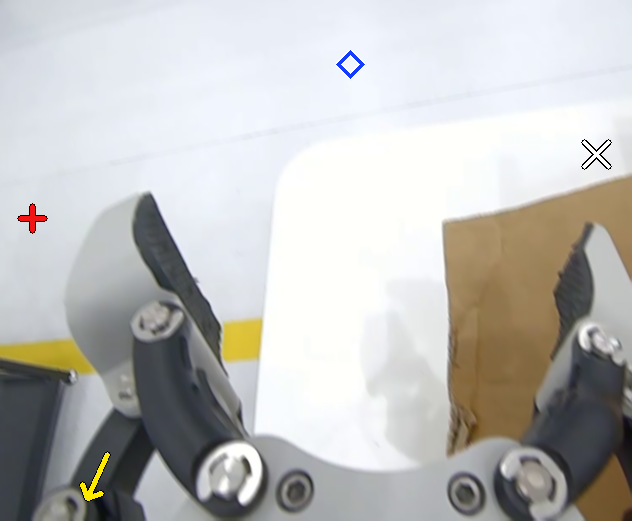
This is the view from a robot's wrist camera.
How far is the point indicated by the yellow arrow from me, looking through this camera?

7.9 cm.

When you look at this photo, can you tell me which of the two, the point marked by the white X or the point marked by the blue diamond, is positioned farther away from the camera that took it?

The point marked by the blue diamond.

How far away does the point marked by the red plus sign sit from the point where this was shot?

143.7 cm.

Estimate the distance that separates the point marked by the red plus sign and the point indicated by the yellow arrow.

163.7 cm.

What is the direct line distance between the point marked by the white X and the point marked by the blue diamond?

115.3 cm.

